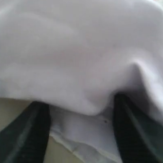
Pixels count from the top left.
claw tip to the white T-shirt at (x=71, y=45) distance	43 mm
